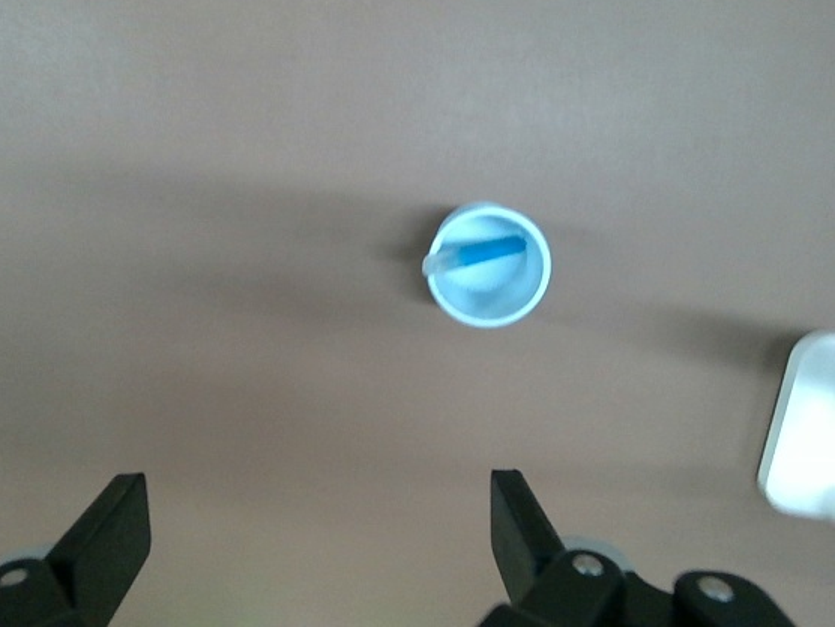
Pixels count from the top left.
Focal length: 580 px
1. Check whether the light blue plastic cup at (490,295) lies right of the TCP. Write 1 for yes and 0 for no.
1
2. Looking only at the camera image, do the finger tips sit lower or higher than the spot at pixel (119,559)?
higher
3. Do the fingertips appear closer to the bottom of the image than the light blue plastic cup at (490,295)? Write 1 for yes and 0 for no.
1
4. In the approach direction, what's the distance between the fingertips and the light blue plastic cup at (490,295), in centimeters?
34.1
